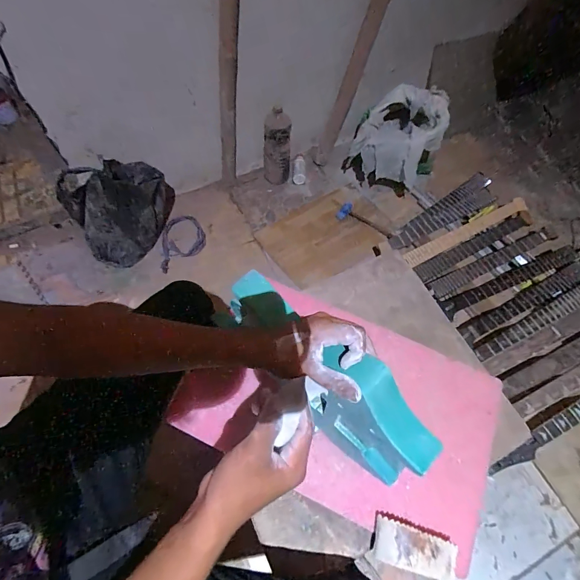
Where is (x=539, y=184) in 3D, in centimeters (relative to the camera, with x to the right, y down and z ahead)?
(106.4, -45.0, 152.0)

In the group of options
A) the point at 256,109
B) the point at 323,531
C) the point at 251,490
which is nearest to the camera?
the point at 251,490

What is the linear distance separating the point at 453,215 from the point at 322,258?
1.663 feet

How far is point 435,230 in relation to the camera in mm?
1277

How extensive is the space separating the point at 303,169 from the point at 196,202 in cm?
44.5

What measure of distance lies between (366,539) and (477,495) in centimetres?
21.1

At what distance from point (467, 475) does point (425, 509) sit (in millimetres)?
98

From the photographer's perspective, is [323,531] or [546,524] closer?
[323,531]

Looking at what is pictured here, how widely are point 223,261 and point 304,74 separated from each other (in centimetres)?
70.4

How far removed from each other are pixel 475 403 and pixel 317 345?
1.406 feet

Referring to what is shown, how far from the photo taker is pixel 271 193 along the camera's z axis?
1.38 meters

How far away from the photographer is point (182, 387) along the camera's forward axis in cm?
57.9

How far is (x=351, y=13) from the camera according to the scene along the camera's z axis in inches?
42.16

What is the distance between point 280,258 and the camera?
1.28 m

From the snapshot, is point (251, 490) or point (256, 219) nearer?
point (251, 490)

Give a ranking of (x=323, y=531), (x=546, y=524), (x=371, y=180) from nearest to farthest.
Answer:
(x=323, y=531) < (x=546, y=524) < (x=371, y=180)

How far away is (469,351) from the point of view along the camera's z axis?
70.4cm

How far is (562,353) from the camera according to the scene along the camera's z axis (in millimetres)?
1049

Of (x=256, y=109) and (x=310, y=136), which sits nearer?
(x=256, y=109)

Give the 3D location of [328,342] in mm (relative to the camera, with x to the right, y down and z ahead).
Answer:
(40, 55, 372)

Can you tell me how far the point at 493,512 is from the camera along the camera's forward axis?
3.033 ft

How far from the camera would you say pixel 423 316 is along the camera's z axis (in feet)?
2.42

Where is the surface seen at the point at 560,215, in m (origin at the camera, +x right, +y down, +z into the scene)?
(1.145, -0.313, 1.504)
